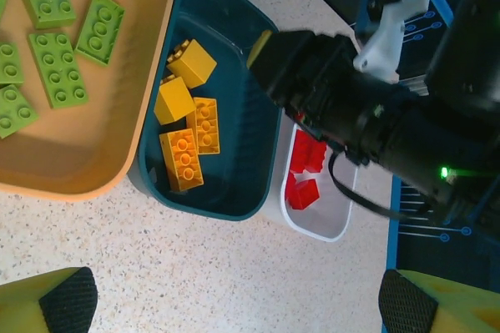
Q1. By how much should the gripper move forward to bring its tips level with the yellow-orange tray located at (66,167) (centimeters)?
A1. About 19 centimeters

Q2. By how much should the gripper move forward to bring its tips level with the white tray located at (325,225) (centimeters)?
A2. About 33 centimeters

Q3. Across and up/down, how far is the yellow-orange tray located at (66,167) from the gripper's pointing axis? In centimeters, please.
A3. 16 centimeters left and 6 centimeters down

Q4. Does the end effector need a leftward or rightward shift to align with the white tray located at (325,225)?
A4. Right

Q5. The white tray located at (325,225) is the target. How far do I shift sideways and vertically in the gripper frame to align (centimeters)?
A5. 13 centimeters right and 23 centimeters down

